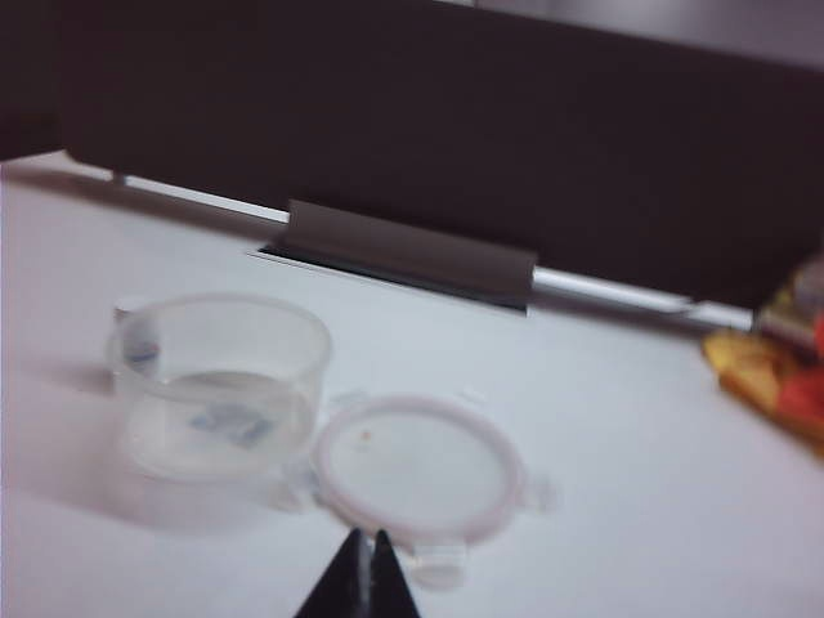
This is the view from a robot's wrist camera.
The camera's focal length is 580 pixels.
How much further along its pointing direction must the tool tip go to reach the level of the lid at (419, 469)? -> Approximately 24.6 centimetres.
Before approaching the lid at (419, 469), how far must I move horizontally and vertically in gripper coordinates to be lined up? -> Right by 0.3 centimetres, down by 24.9 centimetres.
